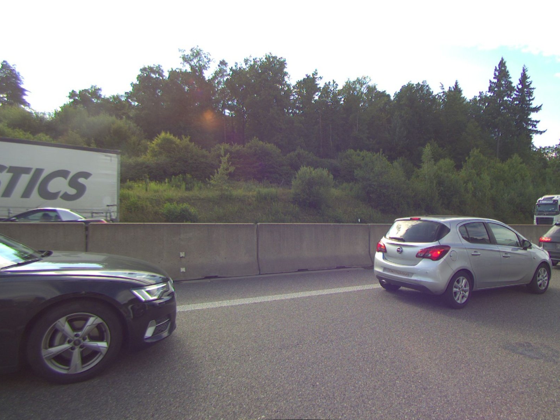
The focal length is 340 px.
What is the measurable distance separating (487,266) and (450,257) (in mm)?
972

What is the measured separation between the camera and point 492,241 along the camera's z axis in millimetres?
5882

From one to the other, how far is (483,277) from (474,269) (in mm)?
334

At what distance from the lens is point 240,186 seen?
3780 cm

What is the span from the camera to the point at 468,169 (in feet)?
165

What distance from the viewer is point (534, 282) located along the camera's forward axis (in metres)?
6.59

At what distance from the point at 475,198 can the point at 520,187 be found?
1083 centimetres

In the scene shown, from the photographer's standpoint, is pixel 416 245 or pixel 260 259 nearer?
pixel 416 245

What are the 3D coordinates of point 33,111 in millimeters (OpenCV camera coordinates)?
(-32393, -12394, 47725)

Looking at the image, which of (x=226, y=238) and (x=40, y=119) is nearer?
(x=226, y=238)

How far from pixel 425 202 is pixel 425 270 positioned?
1640 inches

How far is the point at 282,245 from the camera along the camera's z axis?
8.74 m

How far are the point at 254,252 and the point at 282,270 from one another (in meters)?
0.81

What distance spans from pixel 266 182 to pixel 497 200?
116 feet

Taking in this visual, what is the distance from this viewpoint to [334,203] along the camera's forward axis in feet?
122

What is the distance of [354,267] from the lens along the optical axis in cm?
904

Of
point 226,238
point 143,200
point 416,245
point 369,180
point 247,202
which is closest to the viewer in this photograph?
point 416,245

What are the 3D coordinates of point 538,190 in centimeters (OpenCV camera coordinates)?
(4273, -307, 5442)

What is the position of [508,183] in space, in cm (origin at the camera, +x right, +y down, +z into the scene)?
(3616, -410, 5240)

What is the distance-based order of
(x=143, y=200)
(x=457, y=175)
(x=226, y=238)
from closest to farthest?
(x=226, y=238) < (x=143, y=200) < (x=457, y=175)

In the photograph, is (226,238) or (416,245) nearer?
(416,245)

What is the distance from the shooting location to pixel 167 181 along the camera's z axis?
34499mm

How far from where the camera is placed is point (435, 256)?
5.31m
